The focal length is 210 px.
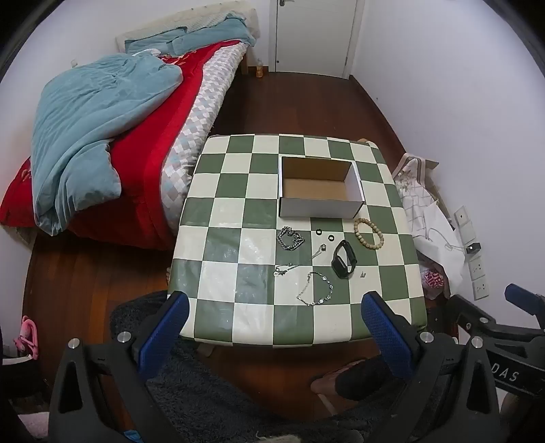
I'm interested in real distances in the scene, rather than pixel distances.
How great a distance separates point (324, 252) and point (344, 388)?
1.446 feet

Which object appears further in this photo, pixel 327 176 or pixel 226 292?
pixel 327 176

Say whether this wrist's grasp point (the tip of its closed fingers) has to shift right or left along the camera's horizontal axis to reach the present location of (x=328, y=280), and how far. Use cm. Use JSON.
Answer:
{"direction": "right", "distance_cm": 11.0}

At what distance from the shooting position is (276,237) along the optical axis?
0.442 metres

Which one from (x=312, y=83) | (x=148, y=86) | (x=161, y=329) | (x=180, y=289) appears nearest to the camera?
(x=161, y=329)

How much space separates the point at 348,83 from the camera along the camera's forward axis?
1856 millimetres

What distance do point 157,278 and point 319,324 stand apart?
30.67 inches

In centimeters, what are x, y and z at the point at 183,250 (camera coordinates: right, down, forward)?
(-19.6, 4.3, 42.1)

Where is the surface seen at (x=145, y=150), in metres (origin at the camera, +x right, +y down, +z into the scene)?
(-0.379, -0.240, 0.501)

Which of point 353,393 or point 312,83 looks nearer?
point 353,393

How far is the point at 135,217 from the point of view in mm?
550

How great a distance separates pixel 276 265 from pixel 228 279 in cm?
9.9

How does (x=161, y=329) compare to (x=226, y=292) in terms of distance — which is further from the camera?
(x=226, y=292)

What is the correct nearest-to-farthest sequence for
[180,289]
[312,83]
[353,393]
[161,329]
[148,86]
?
[161,329] → [180,289] → [353,393] → [148,86] → [312,83]

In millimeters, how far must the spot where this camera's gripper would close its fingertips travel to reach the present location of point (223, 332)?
283

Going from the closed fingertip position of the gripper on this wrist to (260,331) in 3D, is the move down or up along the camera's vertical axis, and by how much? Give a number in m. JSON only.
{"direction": "down", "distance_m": 0.150}

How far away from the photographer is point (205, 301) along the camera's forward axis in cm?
37.5

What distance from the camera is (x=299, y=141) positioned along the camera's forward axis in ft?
1.939

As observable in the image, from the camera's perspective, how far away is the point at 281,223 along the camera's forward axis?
46.0 cm

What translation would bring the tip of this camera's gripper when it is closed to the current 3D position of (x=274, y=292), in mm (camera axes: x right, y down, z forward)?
(0, 82, 259)

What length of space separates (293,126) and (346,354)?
1.401m

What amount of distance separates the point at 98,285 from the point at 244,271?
3.159 feet

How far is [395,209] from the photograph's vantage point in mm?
490

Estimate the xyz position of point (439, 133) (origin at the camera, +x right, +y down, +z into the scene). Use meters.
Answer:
(0.916, -0.541, 0.792)

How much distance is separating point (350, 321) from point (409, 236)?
27.1 centimetres

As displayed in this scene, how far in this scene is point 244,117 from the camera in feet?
4.549

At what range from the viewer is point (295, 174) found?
50.7cm
